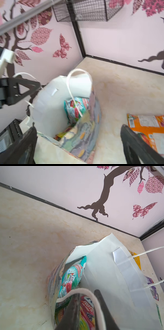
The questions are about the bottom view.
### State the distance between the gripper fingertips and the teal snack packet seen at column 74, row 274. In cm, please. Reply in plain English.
From the fingertips, the distance to the teal snack packet seen at column 74, row 274 comes to 19 cm.

